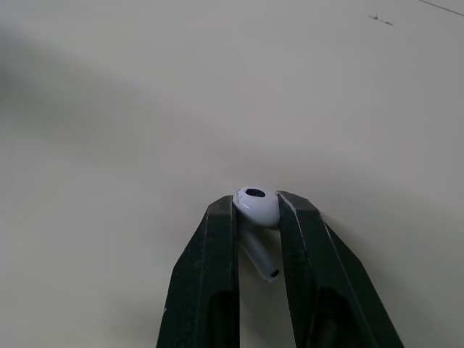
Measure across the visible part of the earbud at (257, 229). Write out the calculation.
Real size ≈ 3.2 cm
Edges: (254, 187), (262, 278)
Size in pixels = √((262 - 254)² + (278 - 187)²) = 91 px
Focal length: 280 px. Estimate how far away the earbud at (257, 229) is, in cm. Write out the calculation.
Distance from the camera = focal length · real size / size in pixels = 280 · 3.2 / 91 = 9.8 cm
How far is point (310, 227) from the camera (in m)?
0.07
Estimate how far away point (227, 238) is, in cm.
6.9
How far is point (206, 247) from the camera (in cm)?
6.8
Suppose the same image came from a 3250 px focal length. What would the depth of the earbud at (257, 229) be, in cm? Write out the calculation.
Distance from the camera = focal length · real size / size in pixels = 3250 · 3.2 / 91 = 114.3 cm
